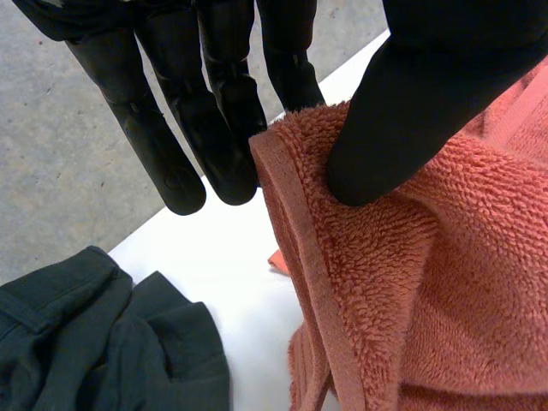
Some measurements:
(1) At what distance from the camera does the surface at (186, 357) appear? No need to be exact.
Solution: 26 cm
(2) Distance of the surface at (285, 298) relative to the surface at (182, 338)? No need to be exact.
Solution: 9 cm
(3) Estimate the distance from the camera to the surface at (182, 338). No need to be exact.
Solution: 28 cm
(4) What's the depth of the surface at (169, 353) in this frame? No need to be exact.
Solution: 27 cm
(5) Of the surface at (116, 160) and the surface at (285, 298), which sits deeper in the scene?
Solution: The surface at (116, 160)
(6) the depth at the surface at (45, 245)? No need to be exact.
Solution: 55 cm
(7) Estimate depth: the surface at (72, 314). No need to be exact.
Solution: 31 cm
